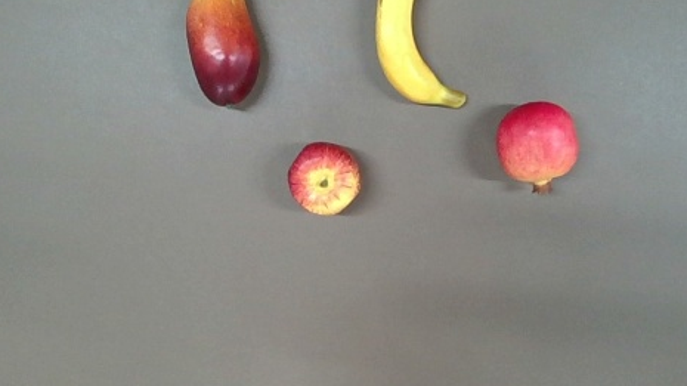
- Can you estimate how wide the apple at pixel (x=324, y=178) actually is? I need it in centimeters. Roughly is fine.
- Approx. 7 centimeters
- How far does the apple at pixel (x=324, y=178) lie from the point of view of this shot? I need it in centimeters. Roughly is fine.
- Approx. 55 centimeters
